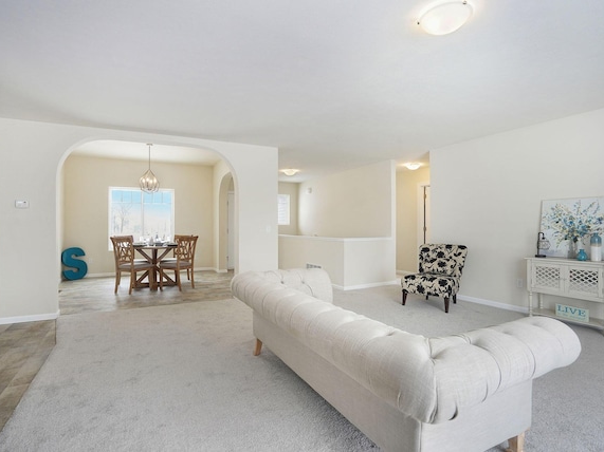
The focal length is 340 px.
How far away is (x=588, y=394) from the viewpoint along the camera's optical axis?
7.62 feet

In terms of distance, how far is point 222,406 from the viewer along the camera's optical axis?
2114 millimetres

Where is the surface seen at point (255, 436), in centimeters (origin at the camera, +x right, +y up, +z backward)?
(-25, -113, -181)

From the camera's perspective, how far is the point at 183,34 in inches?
88.2

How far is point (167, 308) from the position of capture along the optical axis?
452cm

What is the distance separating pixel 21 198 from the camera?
157 inches

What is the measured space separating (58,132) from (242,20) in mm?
3381

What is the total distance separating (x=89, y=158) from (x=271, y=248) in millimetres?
4856

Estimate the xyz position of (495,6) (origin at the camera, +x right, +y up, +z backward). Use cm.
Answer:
(112, 127, -200)

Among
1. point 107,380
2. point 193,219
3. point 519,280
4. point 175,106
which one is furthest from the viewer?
point 193,219

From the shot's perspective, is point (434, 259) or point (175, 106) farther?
point (434, 259)

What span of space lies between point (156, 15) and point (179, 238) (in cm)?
440

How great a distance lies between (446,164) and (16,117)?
584 centimetres

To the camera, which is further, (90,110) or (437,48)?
(90,110)

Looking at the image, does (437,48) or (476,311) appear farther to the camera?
(476,311)

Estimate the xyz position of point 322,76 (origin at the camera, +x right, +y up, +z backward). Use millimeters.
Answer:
(169, 1273, -2902)

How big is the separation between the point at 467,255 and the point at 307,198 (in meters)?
5.20

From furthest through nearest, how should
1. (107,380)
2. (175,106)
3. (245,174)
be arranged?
(245,174)
(175,106)
(107,380)

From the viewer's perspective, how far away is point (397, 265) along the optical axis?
8221 millimetres

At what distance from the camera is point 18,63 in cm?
261

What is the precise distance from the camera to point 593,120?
3.84 metres

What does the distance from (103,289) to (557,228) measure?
22.4ft

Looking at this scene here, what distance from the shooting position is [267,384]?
7.86 feet
